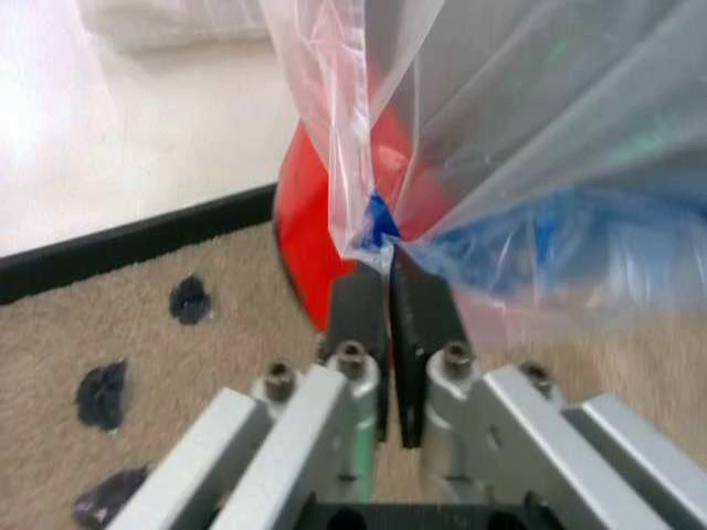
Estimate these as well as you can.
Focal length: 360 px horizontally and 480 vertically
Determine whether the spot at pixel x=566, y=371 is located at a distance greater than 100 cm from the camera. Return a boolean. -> false
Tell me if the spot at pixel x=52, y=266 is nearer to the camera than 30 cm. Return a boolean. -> false
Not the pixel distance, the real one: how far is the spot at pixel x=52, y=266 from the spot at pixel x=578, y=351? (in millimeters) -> 713
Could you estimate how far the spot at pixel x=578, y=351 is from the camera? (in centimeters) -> 53.5
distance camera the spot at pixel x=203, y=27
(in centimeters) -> 35.3
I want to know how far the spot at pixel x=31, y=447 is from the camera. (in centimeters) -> 36.0
